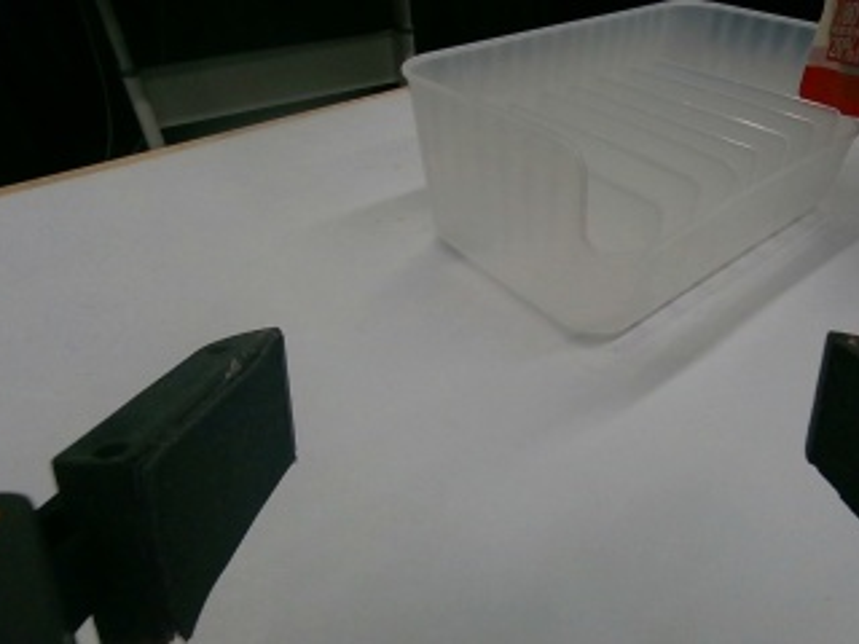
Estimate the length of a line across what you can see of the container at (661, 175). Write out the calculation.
Actual size ≈ 23.3 cm
Opposite edges: (435, 211), (858, 123)
Size in the image = sqrt((858 - 435)^2 + (211 - 123)^2) = 432 px
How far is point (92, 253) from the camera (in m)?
0.32
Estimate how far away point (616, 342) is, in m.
0.26
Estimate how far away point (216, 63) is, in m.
1.56
